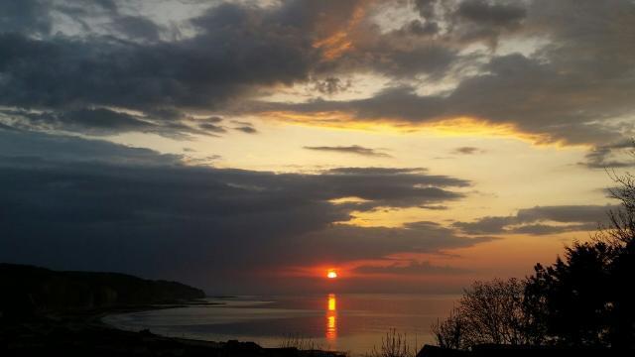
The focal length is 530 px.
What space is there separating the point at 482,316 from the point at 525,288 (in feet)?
23.6

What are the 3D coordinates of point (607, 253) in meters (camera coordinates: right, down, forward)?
(25.37, 6.55, 46.50)

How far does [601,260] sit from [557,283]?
4407 millimetres

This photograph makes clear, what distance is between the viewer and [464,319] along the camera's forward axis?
60938 mm

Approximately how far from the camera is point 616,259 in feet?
141

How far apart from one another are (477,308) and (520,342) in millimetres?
6540

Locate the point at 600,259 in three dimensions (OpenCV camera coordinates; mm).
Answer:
(24799, 7079, 46562)

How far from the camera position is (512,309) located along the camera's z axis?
189 feet

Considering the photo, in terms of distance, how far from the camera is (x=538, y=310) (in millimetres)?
51812

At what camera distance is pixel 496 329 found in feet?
187

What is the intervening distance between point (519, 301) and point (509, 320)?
8.15 ft

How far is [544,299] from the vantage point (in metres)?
53.0

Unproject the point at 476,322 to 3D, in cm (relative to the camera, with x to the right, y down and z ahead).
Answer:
(1760, 1595, 5878)

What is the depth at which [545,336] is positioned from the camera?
170 ft

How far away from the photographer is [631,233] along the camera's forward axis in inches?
1697

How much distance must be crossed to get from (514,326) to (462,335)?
635 cm

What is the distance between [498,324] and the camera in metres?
57.3
